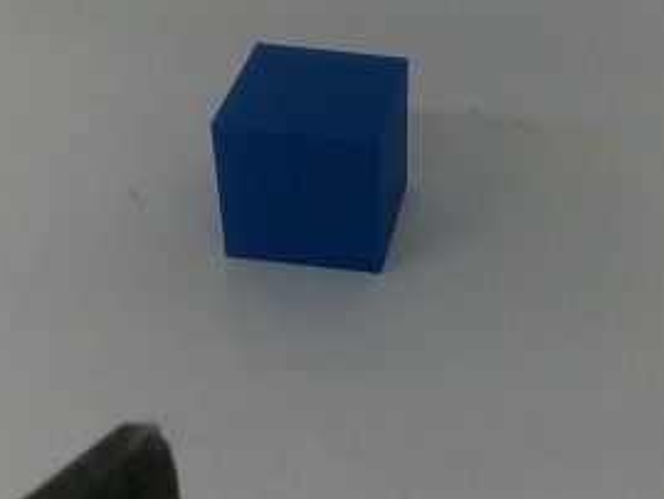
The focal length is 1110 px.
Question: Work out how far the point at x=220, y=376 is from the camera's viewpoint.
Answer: 0.334 m.

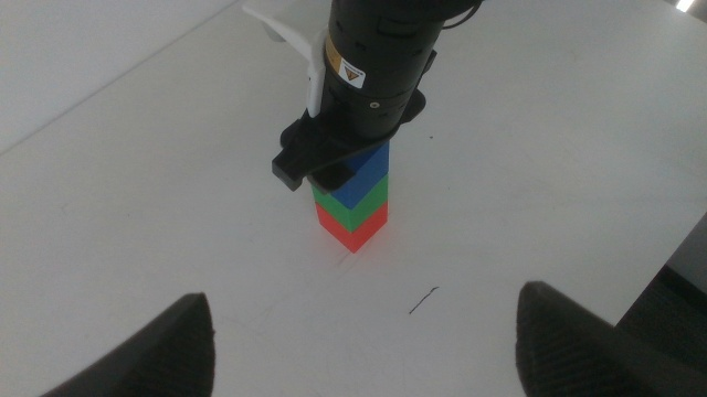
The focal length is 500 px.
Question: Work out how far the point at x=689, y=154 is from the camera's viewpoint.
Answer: 0.539 m.

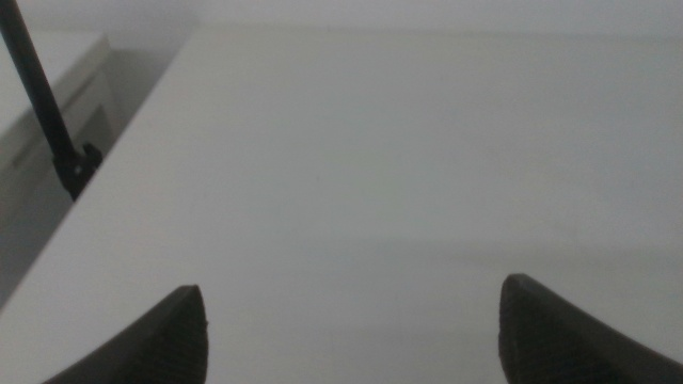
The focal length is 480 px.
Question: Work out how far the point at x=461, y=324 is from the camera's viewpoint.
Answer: 0.273 m.

